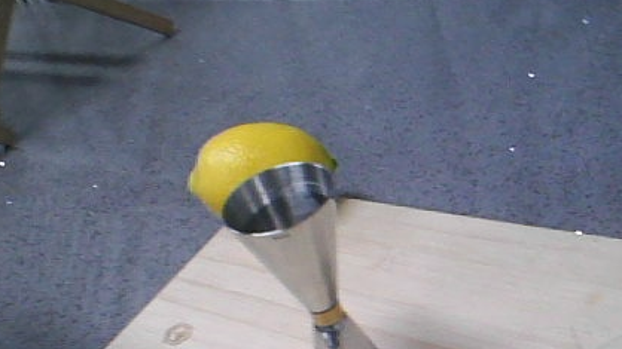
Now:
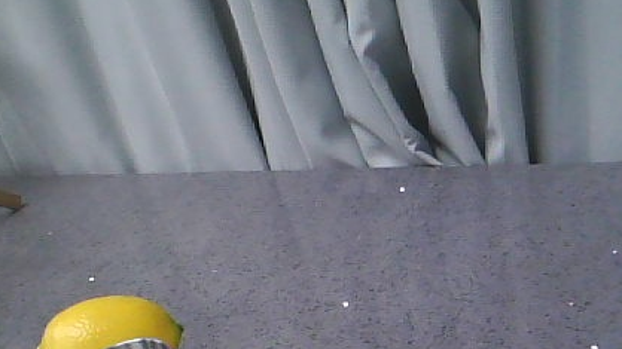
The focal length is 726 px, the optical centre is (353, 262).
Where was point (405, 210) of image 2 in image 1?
[588, 45]
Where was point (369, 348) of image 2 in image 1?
[539, 199]
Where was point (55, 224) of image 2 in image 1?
[206, 52]
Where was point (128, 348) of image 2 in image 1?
[288, 171]
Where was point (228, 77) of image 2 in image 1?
out of view
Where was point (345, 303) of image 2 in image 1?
[513, 148]
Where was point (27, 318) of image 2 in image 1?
[181, 145]
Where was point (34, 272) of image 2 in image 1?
[187, 100]
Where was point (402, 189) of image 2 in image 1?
[585, 21]
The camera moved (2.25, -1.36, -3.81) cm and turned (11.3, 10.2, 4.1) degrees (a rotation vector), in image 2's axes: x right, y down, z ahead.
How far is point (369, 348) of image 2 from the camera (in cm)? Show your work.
In image 1: (539, 199)
Lens distortion: small
Corrected for the turn = (539, 199) rotated by (-11.3, -10.2, -4.1) degrees = (406, 334)
Shift in x = 406 − 369 = 37 px
Pixels from centre = 406 − 353 = 53 px
Depth = (focal length × move right − pixels from centre × move ahead) / shift = (726 × 2.25 − 53 × (-3.81)) / 37 = (1633.5 − (-201.93)) / 37 = 1835.43 / 37 = 49.6 cm
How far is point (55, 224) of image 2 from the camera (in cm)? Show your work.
In image 1: (206, 52)
Lens distortion: small
Corrected for the turn = (206, 52) rotated by (-11.3, -10.2, -4.1) degrees = (63, 209)
Shift in y = 209 − 224 = -15 px
Pixels from centre = 209 − 262 = -53 px
Depth = (focal length × move down − pixels from centre × move ahead) / shift = (726 × (-1.36) − (-53) × (-3.81)) / (-15) = (-987.36 − 201.93) / (-15) = -1189.29 / (-15) = 79.3 cm
